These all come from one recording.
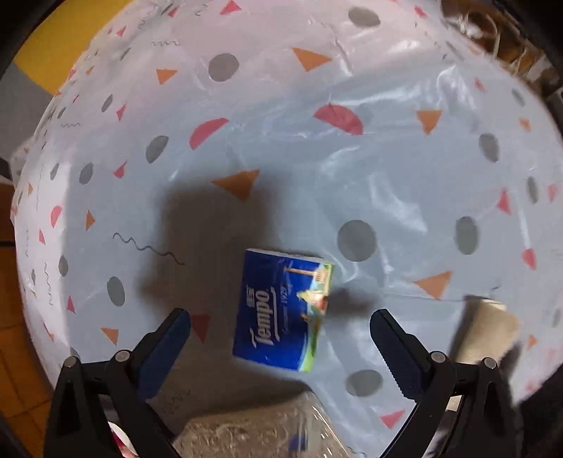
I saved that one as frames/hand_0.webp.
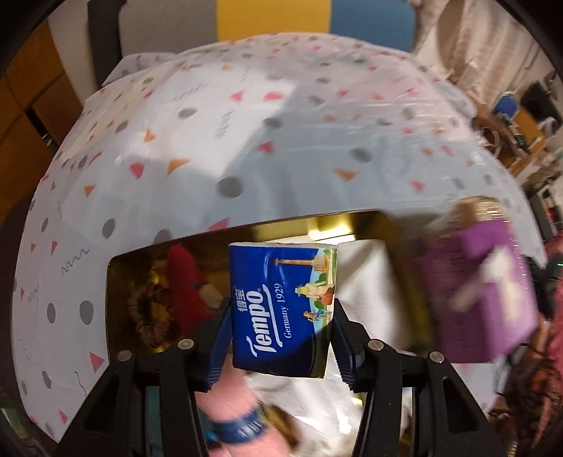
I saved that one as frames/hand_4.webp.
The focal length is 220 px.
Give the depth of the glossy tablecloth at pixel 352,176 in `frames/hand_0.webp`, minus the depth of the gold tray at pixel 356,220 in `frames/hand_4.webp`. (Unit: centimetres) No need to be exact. -5
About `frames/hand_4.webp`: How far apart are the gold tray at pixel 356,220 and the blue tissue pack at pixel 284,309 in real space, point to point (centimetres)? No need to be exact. 14
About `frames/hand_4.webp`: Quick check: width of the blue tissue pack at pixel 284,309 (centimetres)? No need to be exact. 5
